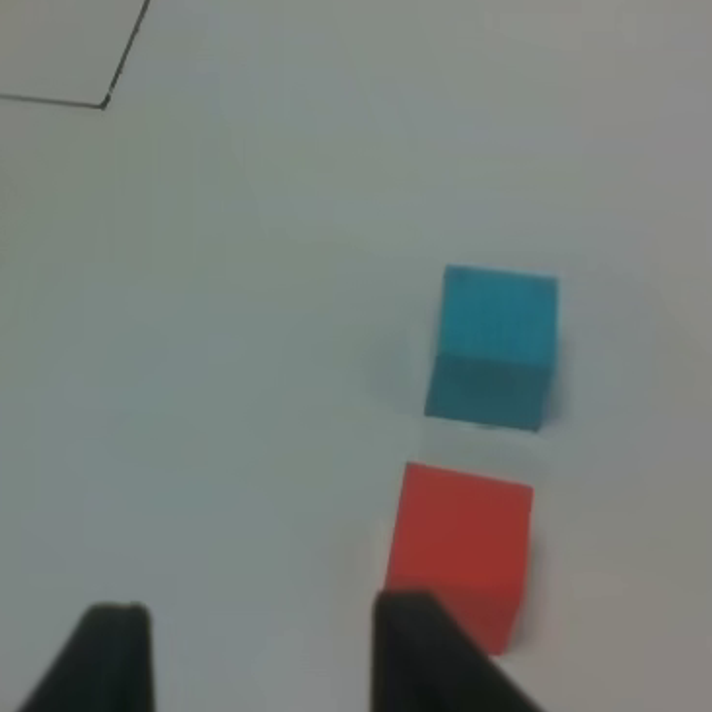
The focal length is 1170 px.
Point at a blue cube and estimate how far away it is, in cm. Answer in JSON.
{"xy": [500, 316], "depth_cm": 41.0}
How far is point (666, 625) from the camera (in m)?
0.38
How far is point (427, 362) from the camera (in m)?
0.44
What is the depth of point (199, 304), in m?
0.46
